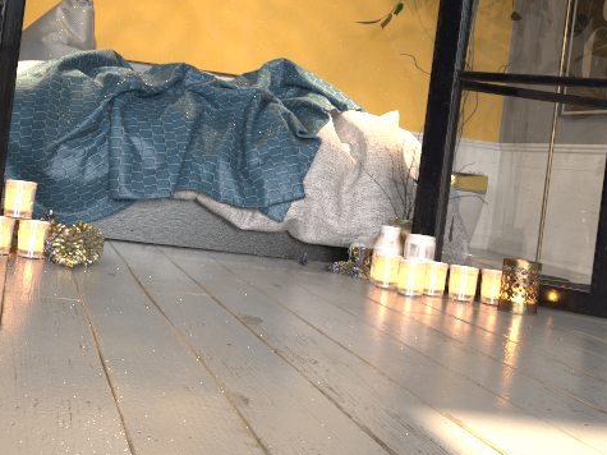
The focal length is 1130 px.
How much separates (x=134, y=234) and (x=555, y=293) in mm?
1391

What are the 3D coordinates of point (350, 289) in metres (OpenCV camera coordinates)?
(0.13, 0.17, 3.20)

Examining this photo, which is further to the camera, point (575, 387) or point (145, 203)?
point (145, 203)

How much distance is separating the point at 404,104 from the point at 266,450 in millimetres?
5091

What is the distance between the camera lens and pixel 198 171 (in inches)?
146

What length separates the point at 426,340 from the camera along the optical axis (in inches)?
93.3

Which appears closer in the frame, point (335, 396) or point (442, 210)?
point (335, 396)

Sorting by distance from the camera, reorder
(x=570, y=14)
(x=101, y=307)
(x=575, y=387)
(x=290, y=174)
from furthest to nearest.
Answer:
1. (x=290, y=174)
2. (x=570, y=14)
3. (x=101, y=307)
4. (x=575, y=387)

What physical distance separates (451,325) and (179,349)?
1018mm

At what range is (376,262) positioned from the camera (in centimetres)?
335

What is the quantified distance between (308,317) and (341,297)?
0.51 m

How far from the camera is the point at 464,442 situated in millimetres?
1473

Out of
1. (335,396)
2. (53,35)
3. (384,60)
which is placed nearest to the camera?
(335,396)

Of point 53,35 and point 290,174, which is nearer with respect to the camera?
point 290,174

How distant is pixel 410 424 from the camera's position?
5.03 feet

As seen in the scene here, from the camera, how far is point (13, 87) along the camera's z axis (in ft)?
10.5

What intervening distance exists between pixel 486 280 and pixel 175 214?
3.71 feet

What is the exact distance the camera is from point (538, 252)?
3.33 metres

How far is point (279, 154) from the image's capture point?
3782mm

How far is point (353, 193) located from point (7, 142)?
4.01ft

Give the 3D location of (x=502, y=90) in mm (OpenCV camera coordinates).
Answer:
(589, -409, 3398)

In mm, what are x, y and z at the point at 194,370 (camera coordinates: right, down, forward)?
(-162, 210, 1682)

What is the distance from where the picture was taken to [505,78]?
133 inches
